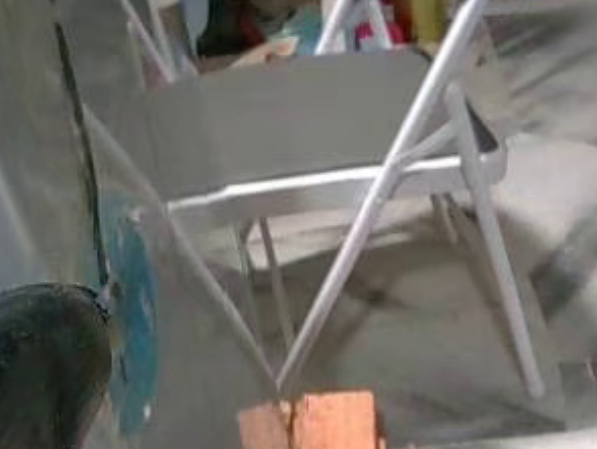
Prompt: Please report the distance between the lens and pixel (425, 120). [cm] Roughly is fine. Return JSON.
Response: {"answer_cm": 88}

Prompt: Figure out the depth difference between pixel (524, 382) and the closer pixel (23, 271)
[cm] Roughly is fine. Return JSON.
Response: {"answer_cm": 93}

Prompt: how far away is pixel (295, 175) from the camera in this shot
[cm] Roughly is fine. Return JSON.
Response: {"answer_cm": 92}

